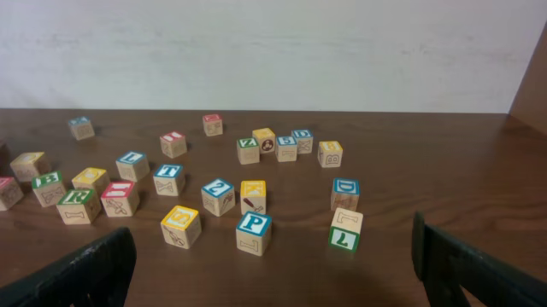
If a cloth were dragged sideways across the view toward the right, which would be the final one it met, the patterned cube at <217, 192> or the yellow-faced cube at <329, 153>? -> the yellow-faced cube
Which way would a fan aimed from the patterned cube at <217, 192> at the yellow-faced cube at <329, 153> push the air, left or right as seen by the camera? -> right
